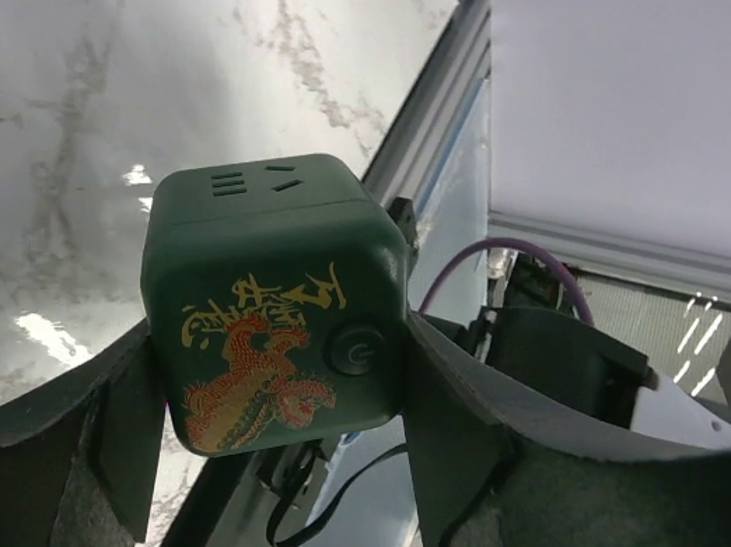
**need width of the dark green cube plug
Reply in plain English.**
Roughly 54 mm.

